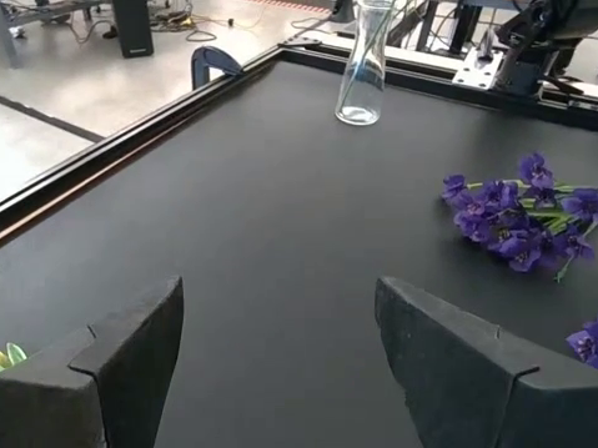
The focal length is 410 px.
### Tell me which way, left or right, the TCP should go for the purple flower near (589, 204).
right

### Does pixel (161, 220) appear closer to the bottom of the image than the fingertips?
no

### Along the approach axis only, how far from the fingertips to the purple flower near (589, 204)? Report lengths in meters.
0.212 meters

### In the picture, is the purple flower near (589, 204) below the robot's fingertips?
no

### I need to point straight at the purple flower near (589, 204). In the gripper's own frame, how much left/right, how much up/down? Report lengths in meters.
right 0.263 meters and down 0.036 meters

